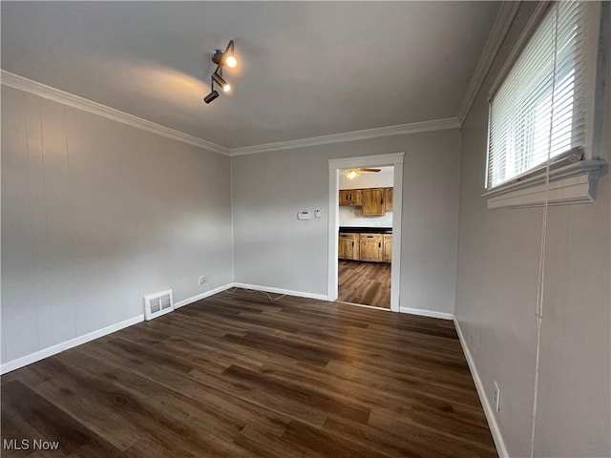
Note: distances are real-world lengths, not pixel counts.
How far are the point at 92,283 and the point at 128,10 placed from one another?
103 inches

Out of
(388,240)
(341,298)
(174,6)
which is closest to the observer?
(174,6)

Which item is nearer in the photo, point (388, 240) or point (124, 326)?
point (124, 326)

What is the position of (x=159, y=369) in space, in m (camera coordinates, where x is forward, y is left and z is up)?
(2.17, 1.30, -1.26)

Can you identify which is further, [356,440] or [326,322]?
[326,322]

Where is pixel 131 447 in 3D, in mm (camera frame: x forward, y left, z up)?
(1447, 1041, -1303)

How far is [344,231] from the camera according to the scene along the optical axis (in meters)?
7.14

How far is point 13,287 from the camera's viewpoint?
7.04 feet

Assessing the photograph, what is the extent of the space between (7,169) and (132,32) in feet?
5.60

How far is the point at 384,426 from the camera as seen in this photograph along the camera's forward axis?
1570 mm

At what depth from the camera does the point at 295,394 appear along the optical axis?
185 centimetres

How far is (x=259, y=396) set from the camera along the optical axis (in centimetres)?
184

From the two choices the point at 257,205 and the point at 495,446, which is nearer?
the point at 495,446

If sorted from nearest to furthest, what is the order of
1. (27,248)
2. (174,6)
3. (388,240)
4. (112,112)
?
(174,6), (27,248), (112,112), (388,240)

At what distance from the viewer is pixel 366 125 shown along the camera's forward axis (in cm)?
322

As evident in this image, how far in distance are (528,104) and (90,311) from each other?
403 cm

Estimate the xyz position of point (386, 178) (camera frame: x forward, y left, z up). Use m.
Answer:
(6.86, -2.28, 1.42)

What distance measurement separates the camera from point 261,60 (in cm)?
186

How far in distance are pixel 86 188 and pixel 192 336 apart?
1.98 meters

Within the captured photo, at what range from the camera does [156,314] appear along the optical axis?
325 centimetres

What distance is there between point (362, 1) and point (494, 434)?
8.68ft

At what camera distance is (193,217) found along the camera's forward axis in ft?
12.4

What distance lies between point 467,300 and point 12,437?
11.8 feet
